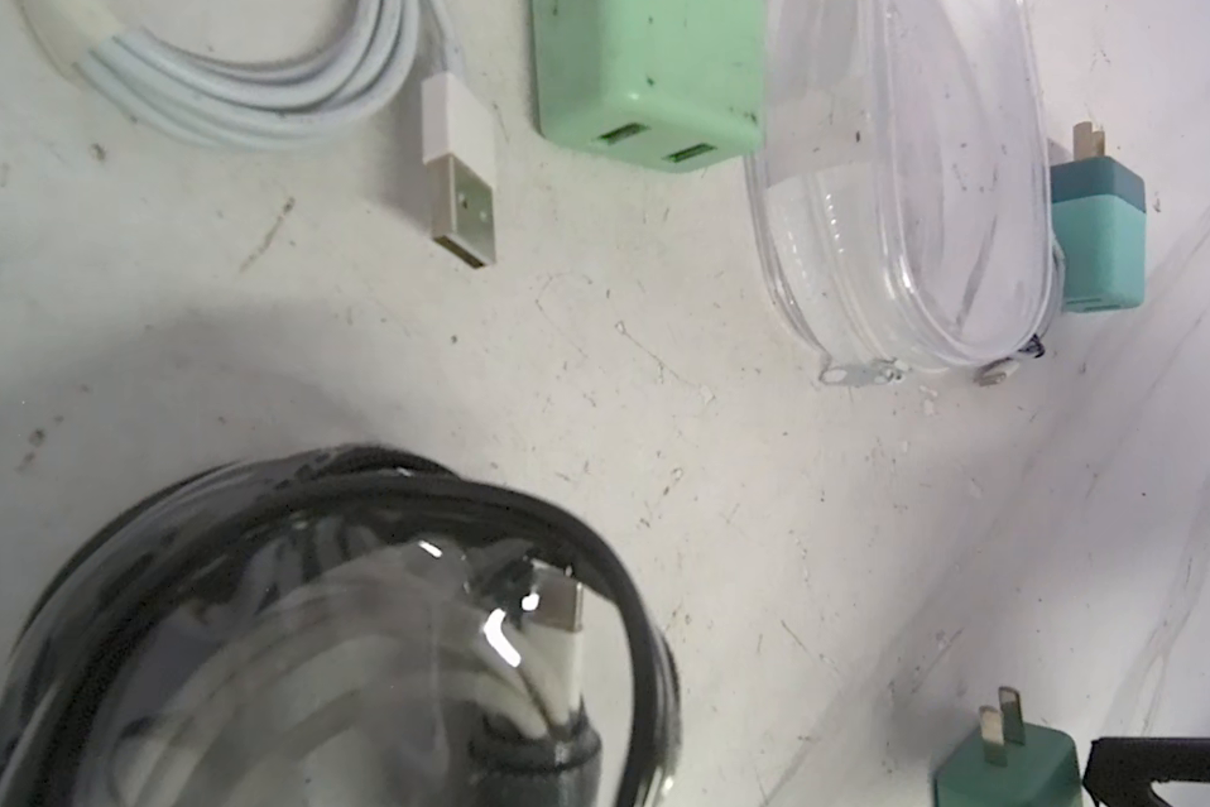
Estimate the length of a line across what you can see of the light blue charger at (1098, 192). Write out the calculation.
Physical size ≈ 6.8 cm
Edges: (1095, 128), (1104, 311)
Size in pixels = √((1104 - 1095)² + (311 - 128)²) = 183 px
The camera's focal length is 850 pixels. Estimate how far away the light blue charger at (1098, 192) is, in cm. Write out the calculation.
Depth = focal length × physical size / size in pixels = 850 × 6.8 / 183 = 31.6 cm
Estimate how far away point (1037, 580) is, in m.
0.299
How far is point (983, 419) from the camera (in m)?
0.278
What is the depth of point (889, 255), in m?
0.179
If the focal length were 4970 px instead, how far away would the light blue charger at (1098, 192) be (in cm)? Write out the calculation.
Depth = focal length × physical size / size in pixels = 4970 × 6.8 / 183 = 184.7 cm
